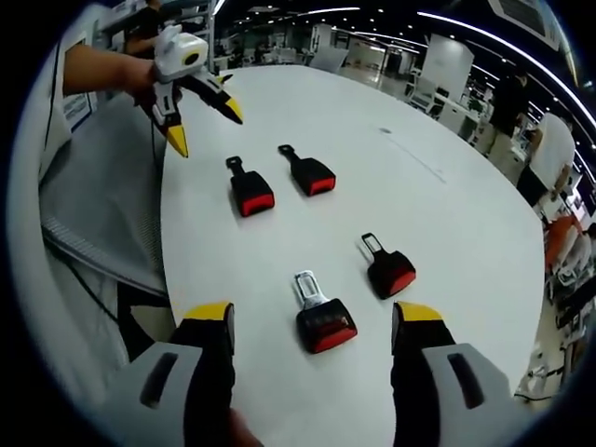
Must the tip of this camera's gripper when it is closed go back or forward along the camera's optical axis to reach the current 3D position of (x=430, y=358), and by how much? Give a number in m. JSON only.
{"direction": "back", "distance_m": 0.076}

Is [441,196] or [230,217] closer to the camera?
[230,217]

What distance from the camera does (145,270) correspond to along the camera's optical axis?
185mm

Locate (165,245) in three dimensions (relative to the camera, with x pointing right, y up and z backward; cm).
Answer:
(-19.0, -3.2, -22.4)

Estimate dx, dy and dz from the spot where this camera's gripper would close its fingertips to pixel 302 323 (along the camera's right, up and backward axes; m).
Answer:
(-0.005, -0.034, -0.044)

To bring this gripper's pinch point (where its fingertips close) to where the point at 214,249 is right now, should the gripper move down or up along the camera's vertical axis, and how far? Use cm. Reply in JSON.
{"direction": "up", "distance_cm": 2.8}

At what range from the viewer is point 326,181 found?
0.305 meters

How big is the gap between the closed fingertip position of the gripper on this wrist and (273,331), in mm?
82

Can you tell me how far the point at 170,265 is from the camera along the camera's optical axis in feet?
0.682

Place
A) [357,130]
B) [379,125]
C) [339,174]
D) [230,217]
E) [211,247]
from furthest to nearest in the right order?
[379,125] > [357,130] > [339,174] > [230,217] > [211,247]

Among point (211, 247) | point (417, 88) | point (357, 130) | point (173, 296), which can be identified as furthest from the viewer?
point (417, 88)

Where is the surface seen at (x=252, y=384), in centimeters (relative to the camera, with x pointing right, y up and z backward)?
(-4.9, -15.7, -14.0)

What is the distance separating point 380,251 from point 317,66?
196.1 cm

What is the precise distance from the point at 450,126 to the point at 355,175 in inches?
114.28

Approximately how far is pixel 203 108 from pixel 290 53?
4.767 meters

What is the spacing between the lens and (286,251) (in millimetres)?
245

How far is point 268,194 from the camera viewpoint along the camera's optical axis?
267mm

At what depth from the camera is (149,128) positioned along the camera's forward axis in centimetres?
34.5

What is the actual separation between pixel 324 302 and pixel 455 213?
14.49 inches

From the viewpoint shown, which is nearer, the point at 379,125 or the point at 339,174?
the point at 339,174

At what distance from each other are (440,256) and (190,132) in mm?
639

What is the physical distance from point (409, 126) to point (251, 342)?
0.883 metres

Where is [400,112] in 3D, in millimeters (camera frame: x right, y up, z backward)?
(498, 561, -801)

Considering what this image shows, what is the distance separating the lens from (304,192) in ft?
1.041

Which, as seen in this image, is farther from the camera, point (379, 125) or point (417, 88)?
point (417, 88)

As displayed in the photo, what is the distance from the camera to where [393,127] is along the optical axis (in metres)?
0.623

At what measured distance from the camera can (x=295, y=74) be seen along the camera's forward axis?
43.96 inches
